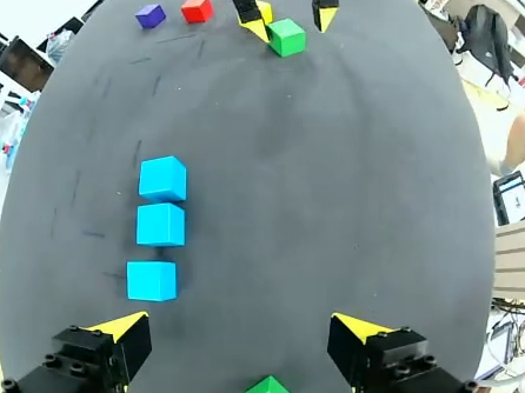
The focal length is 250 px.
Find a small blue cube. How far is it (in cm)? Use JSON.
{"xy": [160, 227], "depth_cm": 18.0}
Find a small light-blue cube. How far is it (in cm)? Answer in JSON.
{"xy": [163, 174], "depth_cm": 18.8}
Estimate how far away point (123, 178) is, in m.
0.230
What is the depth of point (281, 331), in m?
0.181
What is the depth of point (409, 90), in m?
0.191
